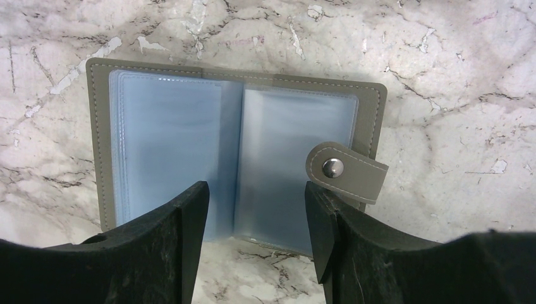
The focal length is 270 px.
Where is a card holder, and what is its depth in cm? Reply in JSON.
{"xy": [220, 126], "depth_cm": 13.9}
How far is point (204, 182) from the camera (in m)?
0.14
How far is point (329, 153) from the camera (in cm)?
13.0
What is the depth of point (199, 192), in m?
0.13
